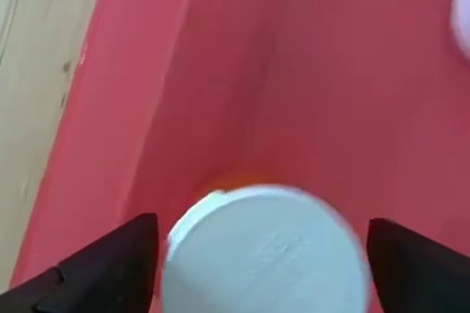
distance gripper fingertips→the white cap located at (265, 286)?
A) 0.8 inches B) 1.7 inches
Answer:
A
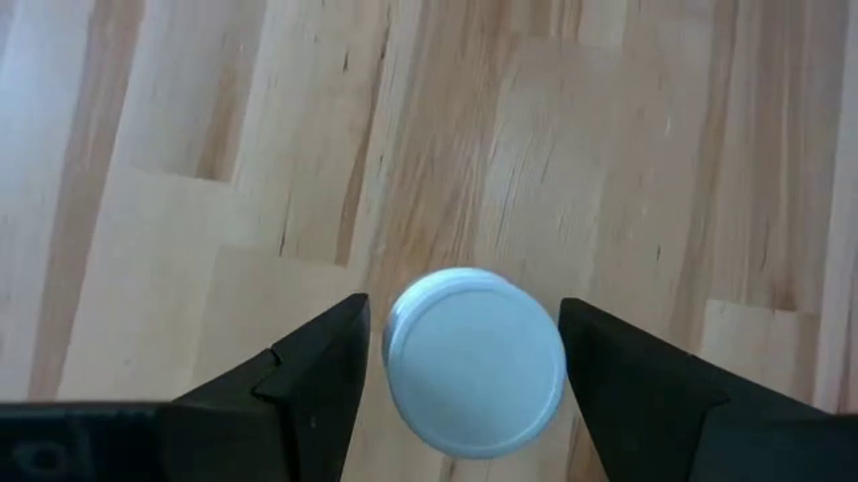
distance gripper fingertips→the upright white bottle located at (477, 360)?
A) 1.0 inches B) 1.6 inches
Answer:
A
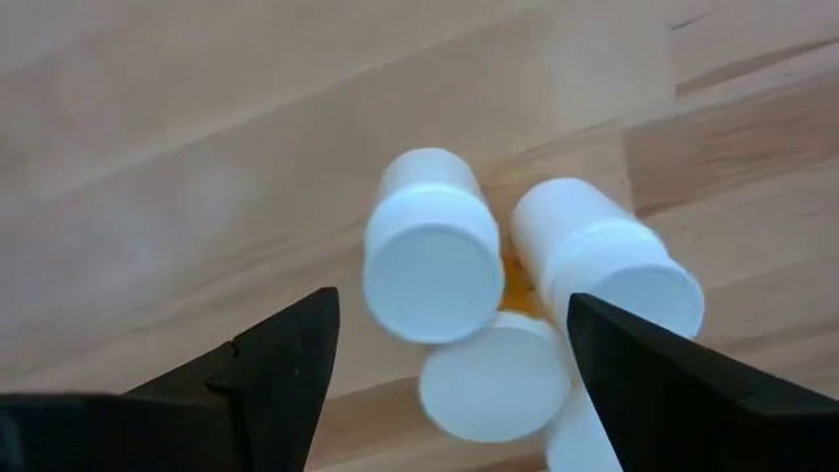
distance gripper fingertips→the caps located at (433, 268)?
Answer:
0.6 inches
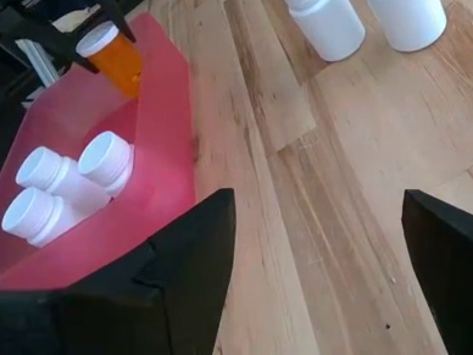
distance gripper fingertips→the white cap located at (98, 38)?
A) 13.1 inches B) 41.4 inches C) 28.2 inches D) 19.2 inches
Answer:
A
